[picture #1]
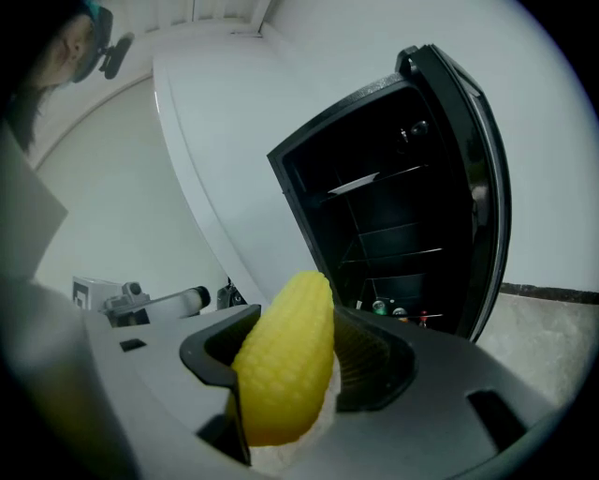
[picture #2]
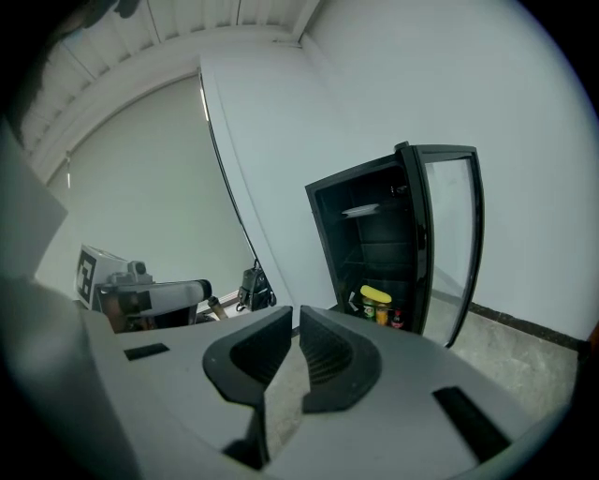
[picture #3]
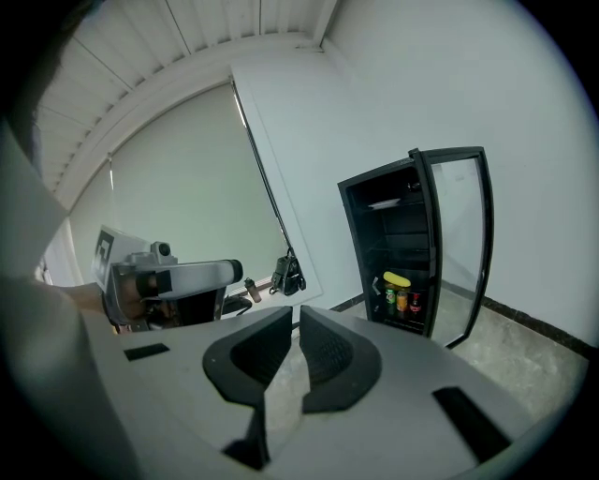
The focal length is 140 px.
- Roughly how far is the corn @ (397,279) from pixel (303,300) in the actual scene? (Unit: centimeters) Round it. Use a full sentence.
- The straight-line distance between the corn @ (397,279) and pixel (303,300) is 77 centimetres.
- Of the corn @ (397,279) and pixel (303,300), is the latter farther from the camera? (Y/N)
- Y
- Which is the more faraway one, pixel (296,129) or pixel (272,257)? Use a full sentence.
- Of pixel (296,129) and pixel (272,257), the one sitting further away is pixel (272,257).
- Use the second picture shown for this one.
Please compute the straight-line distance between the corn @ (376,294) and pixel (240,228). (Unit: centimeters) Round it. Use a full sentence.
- The segment joining the corn @ (376,294) and pixel (240,228) has a length of 104 centimetres.
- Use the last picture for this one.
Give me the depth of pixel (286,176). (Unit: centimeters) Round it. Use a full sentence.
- The camera is separated from pixel (286,176) by 98 centimetres.
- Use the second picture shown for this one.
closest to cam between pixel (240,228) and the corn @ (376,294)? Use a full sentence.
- Of pixel (240,228) and the corn @ (376,294), nearest the camera position is the corn @ (376,294).
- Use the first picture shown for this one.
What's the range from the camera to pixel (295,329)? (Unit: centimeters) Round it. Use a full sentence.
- Pixel (295,329) has a depth from the camera of 8 centimetres.
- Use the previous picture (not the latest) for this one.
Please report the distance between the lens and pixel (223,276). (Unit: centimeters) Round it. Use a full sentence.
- The estimated depth of pixel (223,276) from the camera is 108 centimetres.
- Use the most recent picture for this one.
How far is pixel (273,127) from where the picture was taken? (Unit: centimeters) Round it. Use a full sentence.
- The distance between the lens and pixel (273,127) is 91 centimetres.
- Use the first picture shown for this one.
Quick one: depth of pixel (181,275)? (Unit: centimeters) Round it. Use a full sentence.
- The distance from the camera to pixel (181,275) comes out to 75 centimetres.
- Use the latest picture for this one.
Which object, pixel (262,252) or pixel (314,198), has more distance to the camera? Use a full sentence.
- As for pixel (262,252) and pixel (314,198), the farther away is pixel (262,252).
